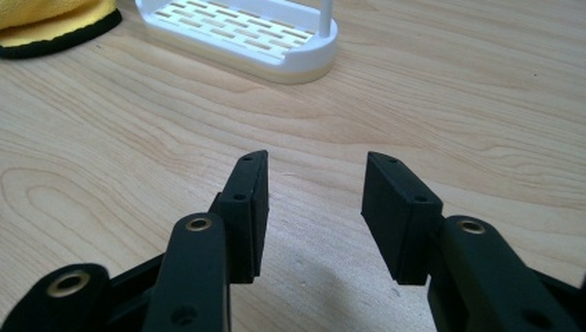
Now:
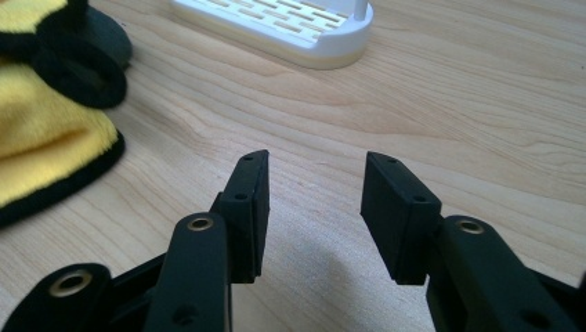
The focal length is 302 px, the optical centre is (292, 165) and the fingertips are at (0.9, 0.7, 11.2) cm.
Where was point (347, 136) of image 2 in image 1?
[315, 147]
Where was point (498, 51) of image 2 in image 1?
[458, 62]
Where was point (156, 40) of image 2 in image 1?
[131, 61]
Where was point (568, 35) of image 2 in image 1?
[522, 45]
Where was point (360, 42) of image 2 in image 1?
[328, 56]
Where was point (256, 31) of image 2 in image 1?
[227, 49]
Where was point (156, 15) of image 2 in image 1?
[131, 37]
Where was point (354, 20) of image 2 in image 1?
[319, 36]
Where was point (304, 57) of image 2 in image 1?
[274, 73]
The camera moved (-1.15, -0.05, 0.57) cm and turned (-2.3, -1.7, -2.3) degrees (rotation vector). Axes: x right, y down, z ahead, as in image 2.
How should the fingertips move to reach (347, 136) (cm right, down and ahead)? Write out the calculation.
Same point in image 1: (315, 147)
Lens distortion: small
Corrected for the turn = (315, 147) rotated by (2.3, 1.7, 2.3) degrees = (325, 136)
Shift in x = 325 - 347 = -22 px
Pixels from centre = 325 - 292 = 33 px
Depth = (focal length × move right - pixels from centre × move ahead) / shift = (302 × (-1.15) - 33 × 0.57) / (-22) = (-347.3 - 18.81) / (-22) = -366.11 / (-22) = 16.6 cm
Right of the camera = (x - centre x) × depth / focal length = (347 - 292) × 16.6 / 302 = 3.0 cm
Down from the camera = (y - centre y) × depth / focal length = (136 - 165) × 16.6 / 302 = -1.6 cm
From the fingertips = (right, down, depth) - fingertips = (3.0, -1.6, 16.6) - (0.9, 0.7, 11.2) = (2.1, -2.3, 5.4) cm
If I closed now, would that point be between the fingertips? no
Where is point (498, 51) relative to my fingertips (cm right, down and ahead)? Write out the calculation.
Same point in image 1: (458, 62)
Lens distortion: small
Corrected for the turn = (458, 62) rotated by (2.3, 1.7, 2.3) degrees = (477, 54)
Shift in x = 477 - 498 = -21 px
Pixels from centre = 477 - 292 = 185 px
Depth = (focal length × move right - pixels from centre × move ahead) / shift = (302 × (-1.15) - 185 × 0.57) / (-21) = (-347.3 - 105.45) / (-21) = -452.75 / (-21) = 21.6 cm
Right of the camera ≈ 14.9 cm
Down from the camera ≈ -8.2 cm
From the fingertips = (right, down, depth) - fingertips = (14.9, -8.2, 21.6) - (0.9, 0.7, 11.2) = (14.0, -8.9, 10.4) cm
If I closed now, would that point be between the fingertips? no
